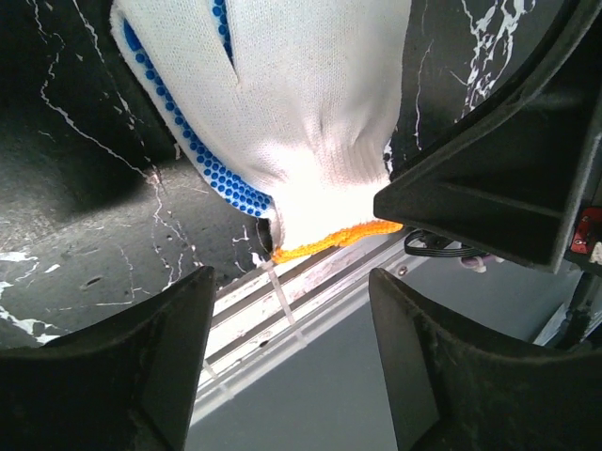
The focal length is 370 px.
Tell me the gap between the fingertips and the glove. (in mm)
89

